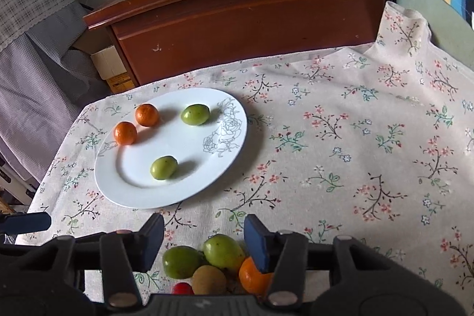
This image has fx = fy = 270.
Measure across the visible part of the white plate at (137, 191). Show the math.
Real span ≈ 20.4 cm
Edges: (110, 201), (233, 96)
Span in the image = √((233 − 110)² + (201 − 96)²) = 162 px
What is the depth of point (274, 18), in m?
0.353
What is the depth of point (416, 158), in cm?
22.2
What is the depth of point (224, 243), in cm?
20.9
